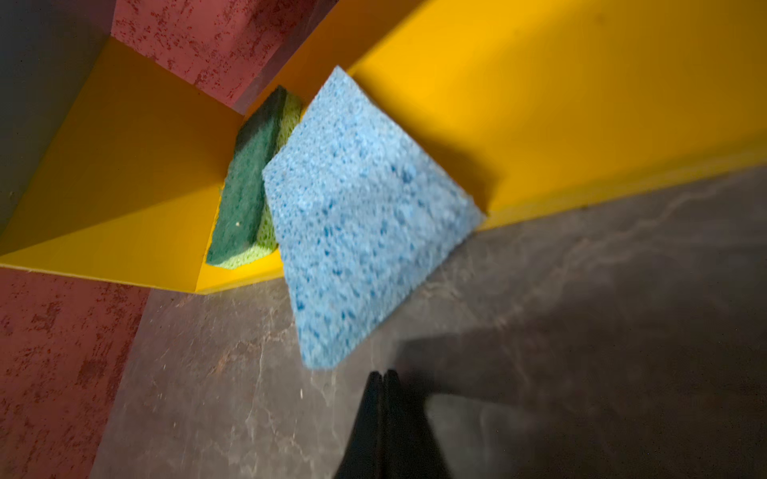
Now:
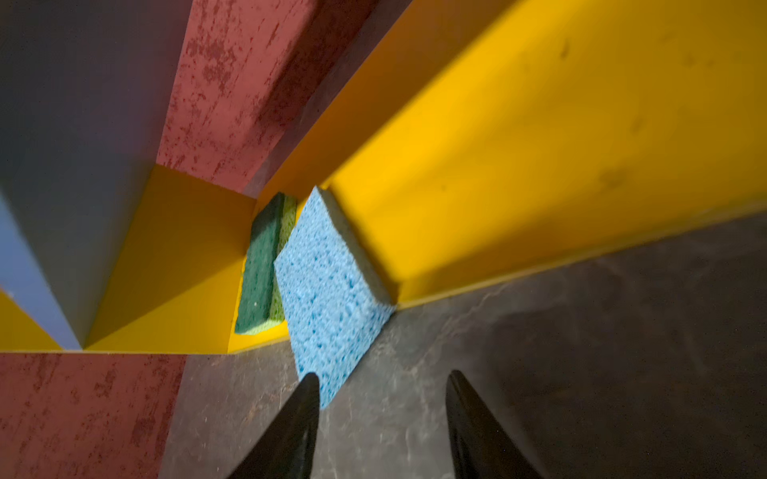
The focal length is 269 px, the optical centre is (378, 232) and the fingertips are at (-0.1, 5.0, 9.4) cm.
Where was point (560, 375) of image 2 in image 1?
out of view
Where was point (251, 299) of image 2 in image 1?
[232, 220]
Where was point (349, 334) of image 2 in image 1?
[402, 251]
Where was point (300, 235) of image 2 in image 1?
[308, 131]
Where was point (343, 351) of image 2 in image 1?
[387, 279]
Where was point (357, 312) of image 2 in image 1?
[422, 217]
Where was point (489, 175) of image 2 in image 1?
out of view
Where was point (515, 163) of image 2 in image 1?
out of view
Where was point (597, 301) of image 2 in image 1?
out of view
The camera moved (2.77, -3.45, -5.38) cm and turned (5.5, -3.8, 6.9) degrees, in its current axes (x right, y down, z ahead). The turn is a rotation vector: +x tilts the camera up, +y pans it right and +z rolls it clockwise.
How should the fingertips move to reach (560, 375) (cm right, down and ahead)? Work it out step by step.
In image 1: out of view, so can't triangulate
Depth ≈ 8.7 cm
Right of the camera ≈ 5.9 cm
Down from the camera ≈ 4.3 cm
Offset = (right, down, depth) − fingertips = (5.9, 4.3, 8.7) − (-0.1, 5.0, 9.4) = (6.0, -0.7, -0.7) cm
Between the fingers? no
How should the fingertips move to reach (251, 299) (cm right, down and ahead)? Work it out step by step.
In image 1: (232, 220)
Lens distortion: small, but non-square pixels can throw off triangulation
Depth ≈ 23.6 cm
Right of the camera ≈ -11.1 cm
Down from the camera ≈ 5.5 cm
Offset = (right, down, depth) − fingertips = (-11.1, 5.5, 23.6) − (-0.1, 5.0, 9.4) = (-11.0, 0.5, 14.2) cm
Between the fingers? no
